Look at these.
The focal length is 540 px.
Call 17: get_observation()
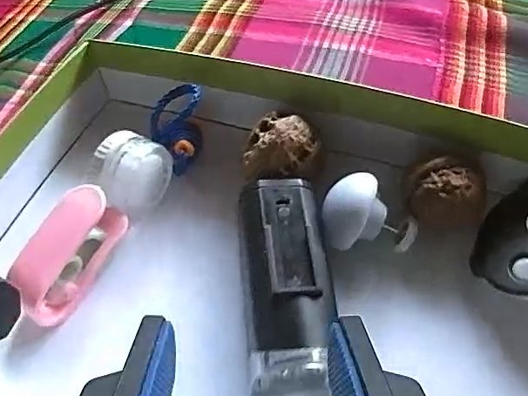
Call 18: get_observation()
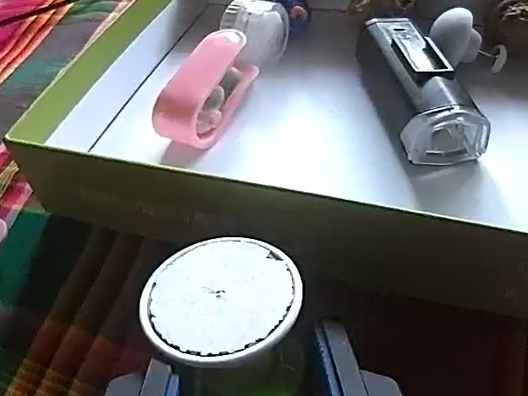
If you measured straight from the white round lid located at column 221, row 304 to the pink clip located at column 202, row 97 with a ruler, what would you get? 3.5 inches
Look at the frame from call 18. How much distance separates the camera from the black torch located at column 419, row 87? 6.5 inches
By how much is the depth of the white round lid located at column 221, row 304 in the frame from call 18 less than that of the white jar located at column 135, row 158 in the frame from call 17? 3.0 inches
